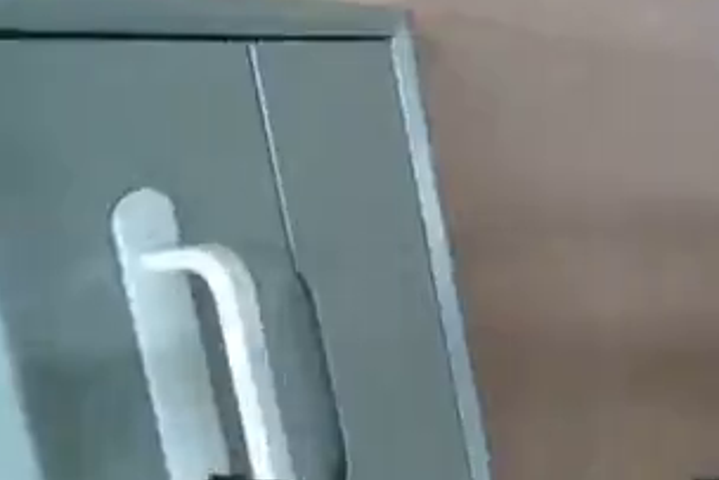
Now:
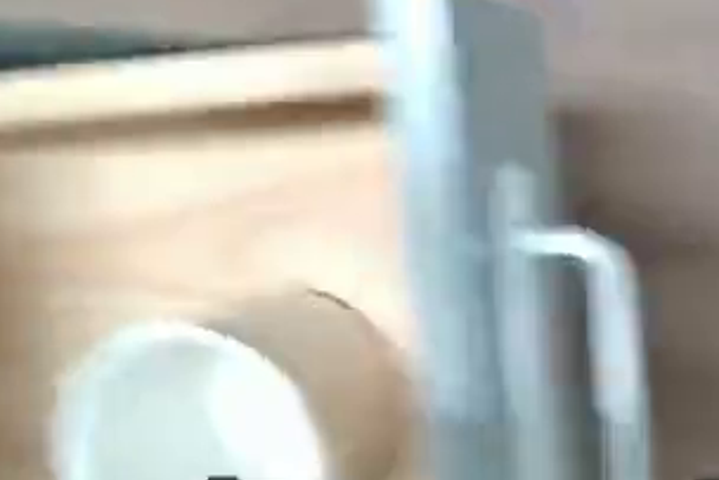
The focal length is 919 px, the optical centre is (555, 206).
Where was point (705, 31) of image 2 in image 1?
out of view
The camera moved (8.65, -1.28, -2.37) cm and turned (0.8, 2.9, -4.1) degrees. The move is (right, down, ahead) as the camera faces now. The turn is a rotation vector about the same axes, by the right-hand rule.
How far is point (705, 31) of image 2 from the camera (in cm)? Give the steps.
Match in image 1: out of view, so can't triangulate
Depth ≈ 50.4 cm
